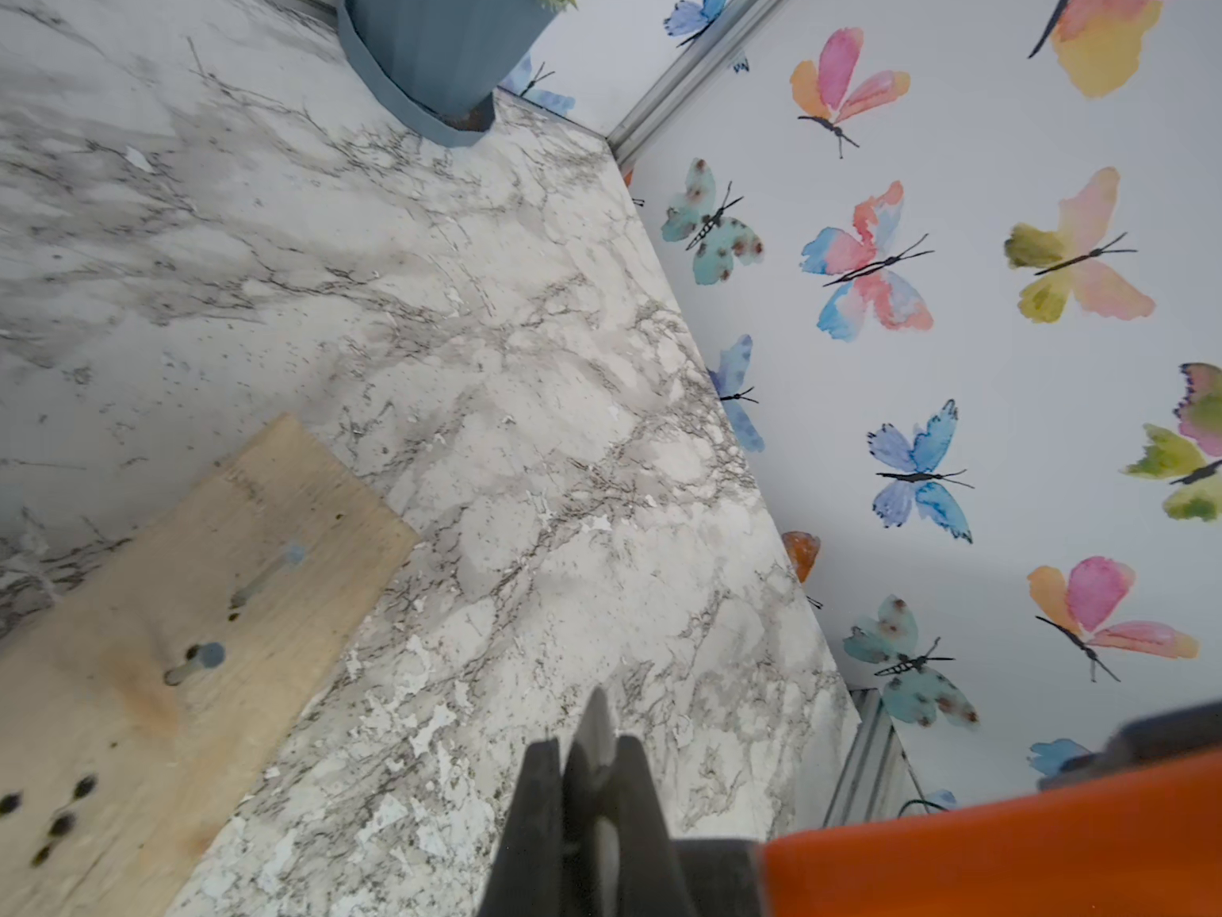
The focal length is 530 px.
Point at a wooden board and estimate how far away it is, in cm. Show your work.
Pixel: (82, 717)
Opposite edges: (14, 633), (210, 843)
Size in the image = sqrt((210 - 14)^2 + (843 - 633)^2) = 287 px
True size ≈ 8.3 cm
Distance from the camera = focal length * true size / size in the image = 530 * 8.3 / 287 = 15.3 cm
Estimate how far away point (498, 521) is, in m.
0.34
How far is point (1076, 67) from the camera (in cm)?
45.0
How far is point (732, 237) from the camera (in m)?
0.66
